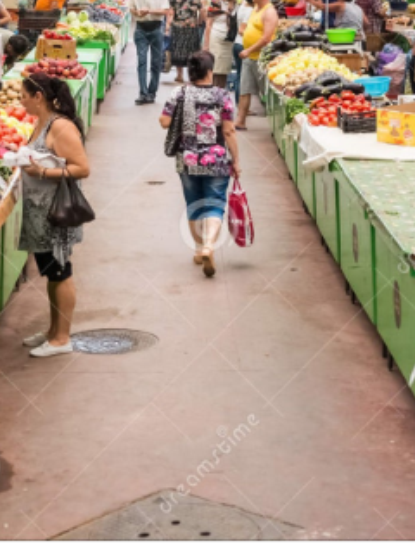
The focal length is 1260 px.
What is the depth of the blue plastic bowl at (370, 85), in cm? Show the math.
Endpoints: (353, 81), (390, 80)
Actual span ≈ 38.1 cm
Span in pixels = √((390 - 353)² + (81 - 80)²) = 37 px
Distance = focal length × actual span / span in pixels = 1260 × 38.1 / 37 = 1297.5 cm
